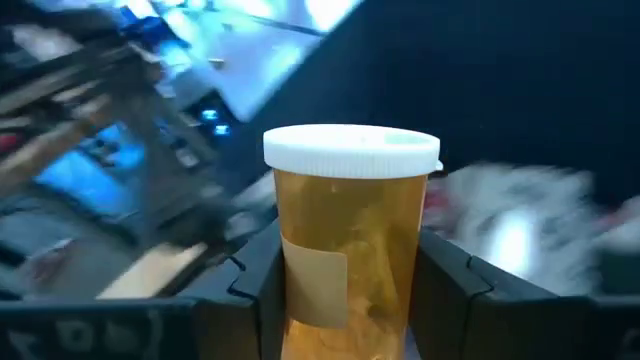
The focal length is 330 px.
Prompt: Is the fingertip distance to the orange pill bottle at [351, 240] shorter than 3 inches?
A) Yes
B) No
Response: A

